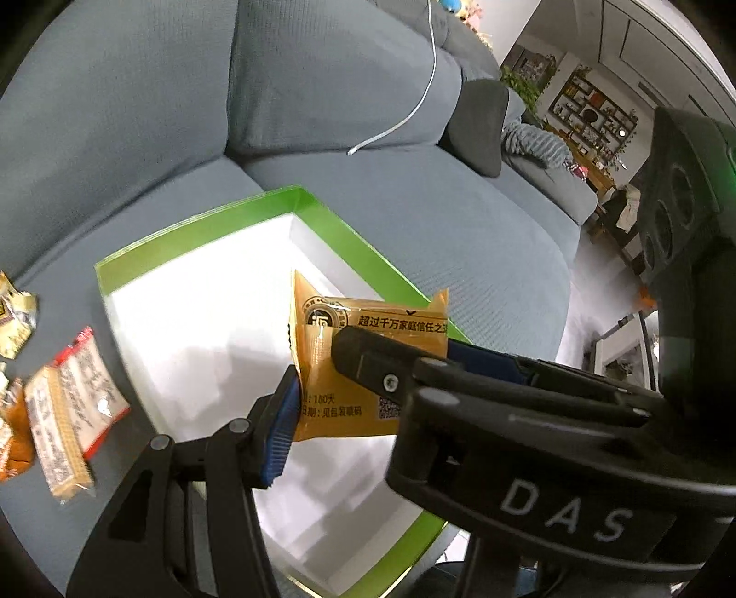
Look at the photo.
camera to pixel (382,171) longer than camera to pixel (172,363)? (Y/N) Y
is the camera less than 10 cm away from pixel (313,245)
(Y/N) N
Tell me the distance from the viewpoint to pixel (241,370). Somewhere near 20.0 cm.
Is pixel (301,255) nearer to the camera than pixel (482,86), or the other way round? The closer one is pixel (301,255).
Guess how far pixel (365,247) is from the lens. That's 23.1 cm.
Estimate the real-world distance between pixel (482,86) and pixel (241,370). Close to 100.2 cm.
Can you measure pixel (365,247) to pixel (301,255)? Just about 8.2 cm.
